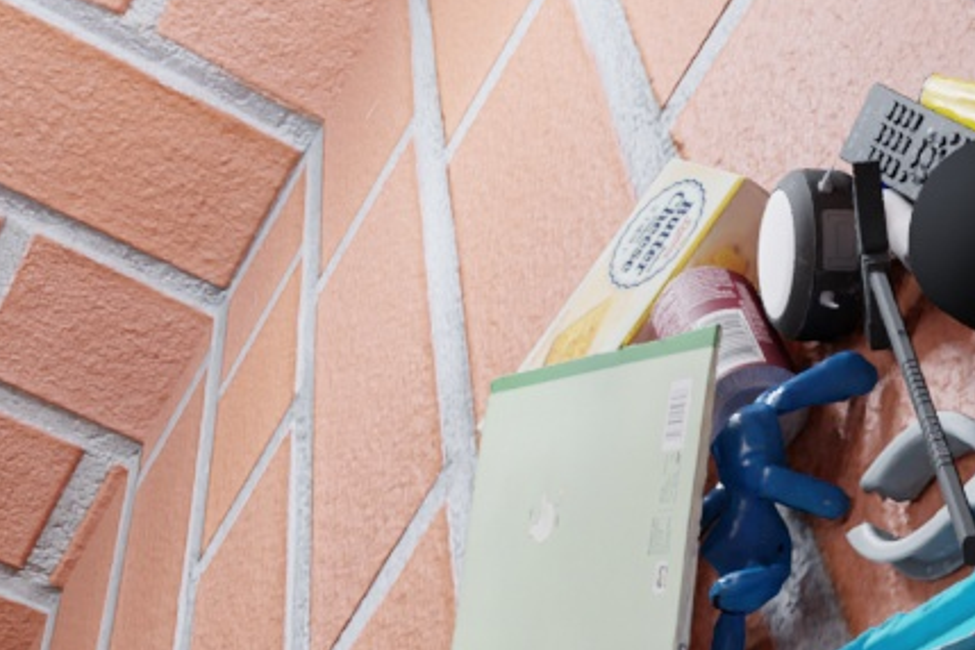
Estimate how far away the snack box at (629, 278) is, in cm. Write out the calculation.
Edges: (681, 158), (522, 372)
Actual size ~ 15.7 cm
Size in the image = sqrt((681 - 522)**2 + (372 - 158)**2) = 267 px
Focal length ~ 2090 px
Depth = focal length * actual size / size in the image = 2090 * 15.7 / 267 = 122.9 cm
